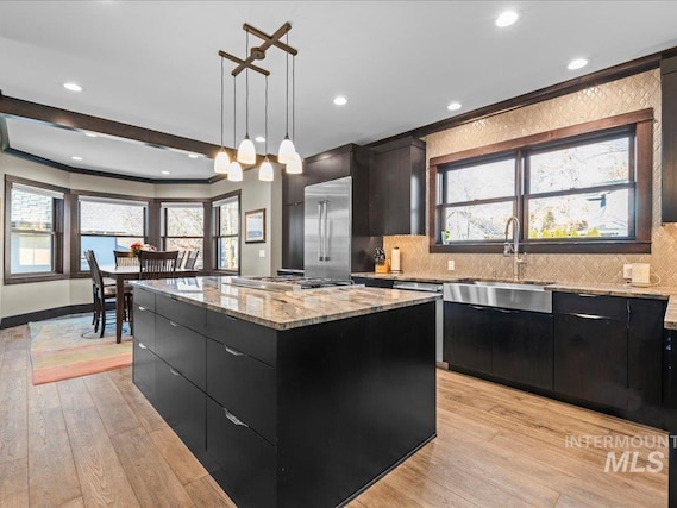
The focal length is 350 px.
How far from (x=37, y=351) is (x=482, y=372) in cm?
477

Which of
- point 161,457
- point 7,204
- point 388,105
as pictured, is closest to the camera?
point 161,457

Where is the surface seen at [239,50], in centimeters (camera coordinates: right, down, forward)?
(-74, -152, 263)

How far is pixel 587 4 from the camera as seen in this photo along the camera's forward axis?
7.10ft

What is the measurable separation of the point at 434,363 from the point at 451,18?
7.22 ft

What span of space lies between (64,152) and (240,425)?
228 inches

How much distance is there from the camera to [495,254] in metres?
3.76

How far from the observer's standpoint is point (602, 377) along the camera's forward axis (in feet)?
8.40

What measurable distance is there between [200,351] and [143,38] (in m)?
2.21

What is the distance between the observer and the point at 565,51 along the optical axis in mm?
2658

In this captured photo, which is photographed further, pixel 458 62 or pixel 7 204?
pixel 7 204

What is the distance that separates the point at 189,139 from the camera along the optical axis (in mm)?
4736

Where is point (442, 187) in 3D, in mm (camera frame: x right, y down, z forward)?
(1257, -813, 4338)

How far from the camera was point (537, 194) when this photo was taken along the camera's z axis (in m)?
3.55

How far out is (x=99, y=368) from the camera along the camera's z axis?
3.43 m

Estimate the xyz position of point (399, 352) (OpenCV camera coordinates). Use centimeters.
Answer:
(33, 54, 193)

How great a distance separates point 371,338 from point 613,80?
3.09 m

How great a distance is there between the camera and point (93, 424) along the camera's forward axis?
234 centimetres

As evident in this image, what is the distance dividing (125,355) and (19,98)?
9.26 feet

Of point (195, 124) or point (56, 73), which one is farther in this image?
point (195, 124)

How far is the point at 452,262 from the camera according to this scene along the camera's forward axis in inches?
162

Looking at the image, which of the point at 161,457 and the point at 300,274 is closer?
the point at 161,457

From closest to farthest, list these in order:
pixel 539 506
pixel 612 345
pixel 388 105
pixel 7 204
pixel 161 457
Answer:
pixel 539 506 < pixel 161 457 < pixel 612 345 < pixel 388 105 < pixel 7 204
